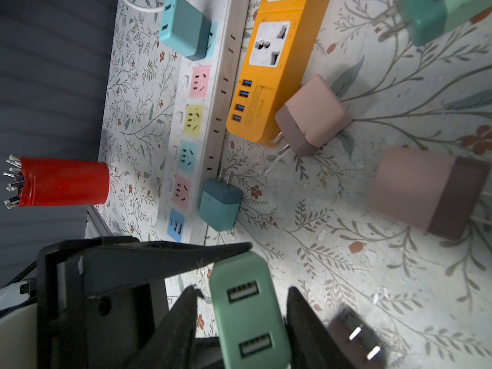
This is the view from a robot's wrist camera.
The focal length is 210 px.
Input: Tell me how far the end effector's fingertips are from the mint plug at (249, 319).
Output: Estimated at 16 millimeters.
